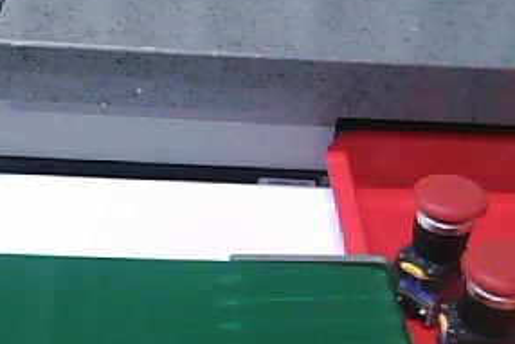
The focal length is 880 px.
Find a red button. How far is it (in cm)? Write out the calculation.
Location: (447, 199)
Endpoints: (416, 199), (487, 199)
Size in pixels = 487 − 416 = 71 px
Real size ≈ 3.5 cm
Distance = focal length × real size / size in pixels = 880 × 3.5 / 71 = 43.4 cm
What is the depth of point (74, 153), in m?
0.592
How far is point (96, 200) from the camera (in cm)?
57.2
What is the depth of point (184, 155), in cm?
59.1
